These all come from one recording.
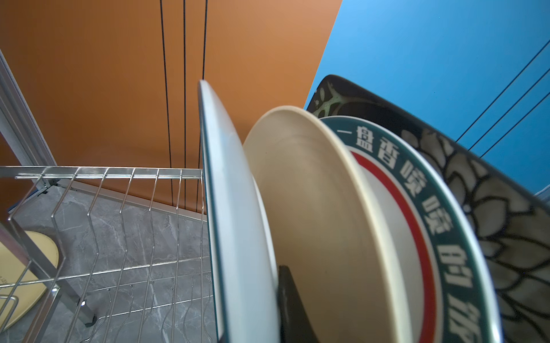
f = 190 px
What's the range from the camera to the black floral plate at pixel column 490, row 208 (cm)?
7.7 centimetres

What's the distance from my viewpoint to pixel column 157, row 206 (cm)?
56.4 centimetres

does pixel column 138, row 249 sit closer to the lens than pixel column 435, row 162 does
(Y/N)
N

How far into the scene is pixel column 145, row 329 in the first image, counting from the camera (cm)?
36.0 centimetres

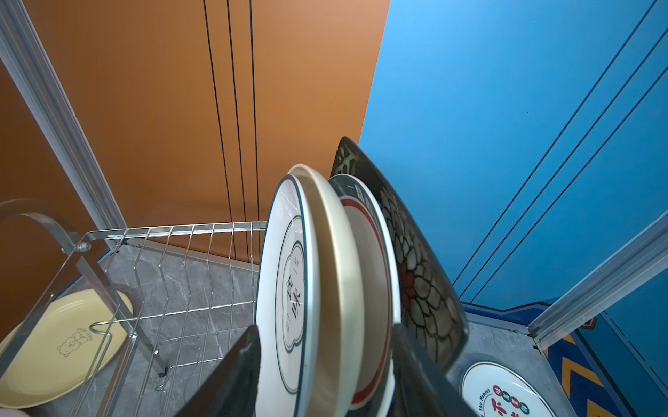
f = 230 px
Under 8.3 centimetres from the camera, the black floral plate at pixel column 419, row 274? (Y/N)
N

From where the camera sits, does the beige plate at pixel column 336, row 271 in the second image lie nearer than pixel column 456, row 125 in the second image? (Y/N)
Y

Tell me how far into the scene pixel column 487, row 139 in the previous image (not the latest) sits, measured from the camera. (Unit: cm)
38.9 centimetres

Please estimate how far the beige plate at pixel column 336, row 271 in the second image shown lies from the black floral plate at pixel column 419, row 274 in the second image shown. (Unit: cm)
5.4 centimetres

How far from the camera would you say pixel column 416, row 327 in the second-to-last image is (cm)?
8.9 centimetres

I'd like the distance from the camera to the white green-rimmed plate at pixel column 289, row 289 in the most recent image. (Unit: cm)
20.0 centimetres

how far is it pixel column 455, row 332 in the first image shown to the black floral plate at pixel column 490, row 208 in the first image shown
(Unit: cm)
4.7 centimetres

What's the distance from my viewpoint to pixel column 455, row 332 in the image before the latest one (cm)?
7.3 centimetres

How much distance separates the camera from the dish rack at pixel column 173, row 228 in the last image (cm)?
28.9 centimetres

